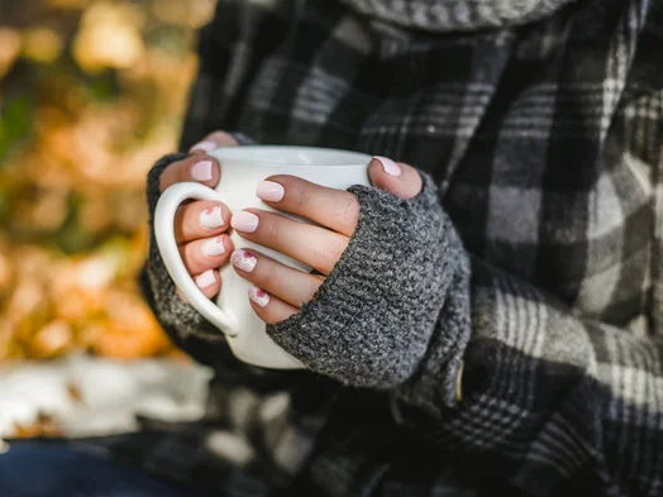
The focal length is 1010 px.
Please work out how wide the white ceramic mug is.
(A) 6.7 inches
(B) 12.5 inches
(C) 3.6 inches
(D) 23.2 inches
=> (C)
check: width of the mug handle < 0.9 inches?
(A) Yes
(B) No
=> (B)
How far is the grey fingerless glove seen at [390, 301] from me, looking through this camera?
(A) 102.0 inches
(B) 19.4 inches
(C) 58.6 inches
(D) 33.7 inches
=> (B)
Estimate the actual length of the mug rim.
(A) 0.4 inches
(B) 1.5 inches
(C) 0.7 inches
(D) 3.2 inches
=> (D)
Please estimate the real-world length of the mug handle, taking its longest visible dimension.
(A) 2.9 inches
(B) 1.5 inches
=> (A)
